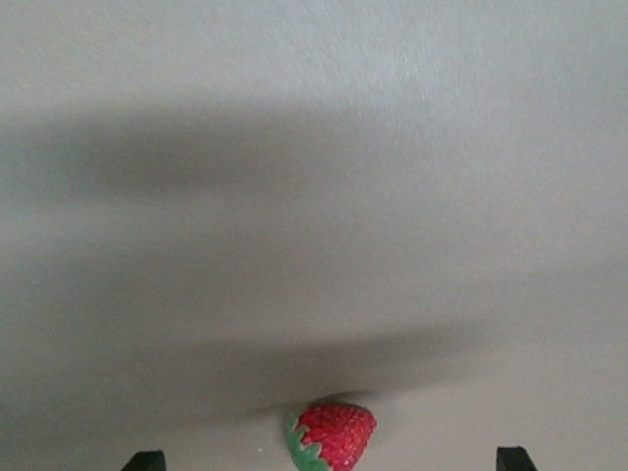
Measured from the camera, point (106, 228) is 22.8 cm away.
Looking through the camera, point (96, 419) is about 24.5 cm away.
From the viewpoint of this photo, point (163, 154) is 22.3 cm away.
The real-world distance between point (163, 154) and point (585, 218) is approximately 17.8 cm.
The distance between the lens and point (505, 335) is 24.6 cm.
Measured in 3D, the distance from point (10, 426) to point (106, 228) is 9.6 cm.
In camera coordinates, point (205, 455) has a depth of 25.1 cm.
